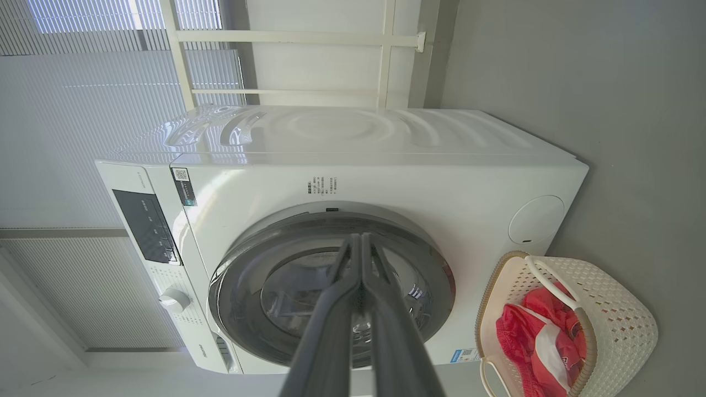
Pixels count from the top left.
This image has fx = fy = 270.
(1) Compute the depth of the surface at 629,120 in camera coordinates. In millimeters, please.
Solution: 383 millimeters
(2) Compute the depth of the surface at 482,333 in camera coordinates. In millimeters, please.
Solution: 551 millimeters
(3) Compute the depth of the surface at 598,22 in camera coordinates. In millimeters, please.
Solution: 424 millimeters
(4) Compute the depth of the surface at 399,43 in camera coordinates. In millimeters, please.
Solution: 1014 millimeters
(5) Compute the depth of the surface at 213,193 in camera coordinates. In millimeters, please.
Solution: 406 millimeters
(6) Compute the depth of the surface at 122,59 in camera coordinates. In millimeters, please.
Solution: 994 millimeters
